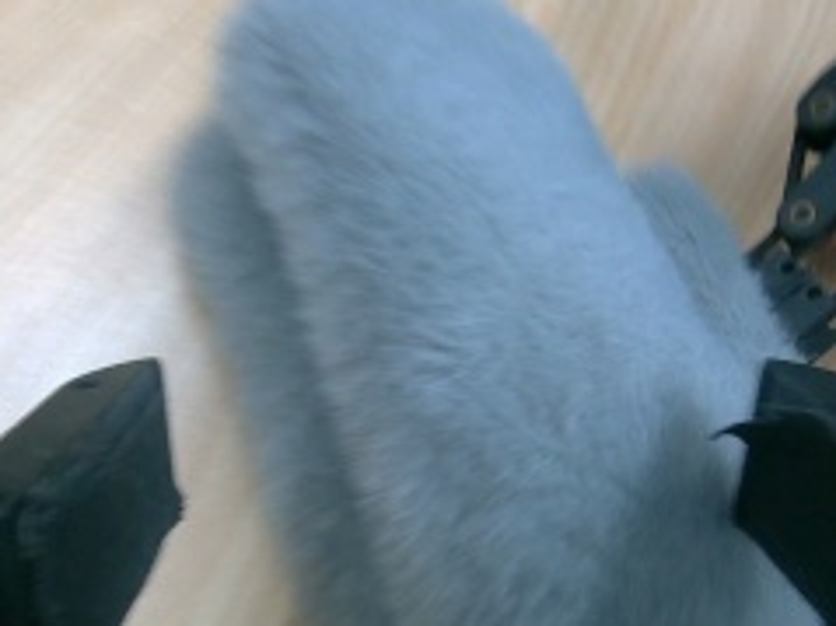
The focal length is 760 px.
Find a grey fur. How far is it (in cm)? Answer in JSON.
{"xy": [494, 326], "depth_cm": 11.5}
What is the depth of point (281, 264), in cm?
17.0
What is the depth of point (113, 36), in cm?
20.2
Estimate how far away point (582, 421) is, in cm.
10.9
